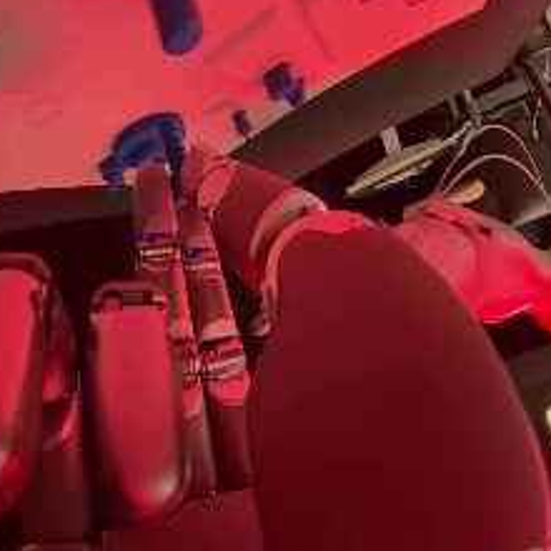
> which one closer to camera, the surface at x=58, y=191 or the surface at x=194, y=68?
the surface at x=194, y=68
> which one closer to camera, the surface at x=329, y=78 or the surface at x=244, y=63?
the surface at x=244, y=63
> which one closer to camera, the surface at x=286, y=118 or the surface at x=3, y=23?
the surface at x=3, y=23
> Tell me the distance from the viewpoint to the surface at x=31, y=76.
14cm
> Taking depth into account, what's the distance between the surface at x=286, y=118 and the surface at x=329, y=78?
8cm
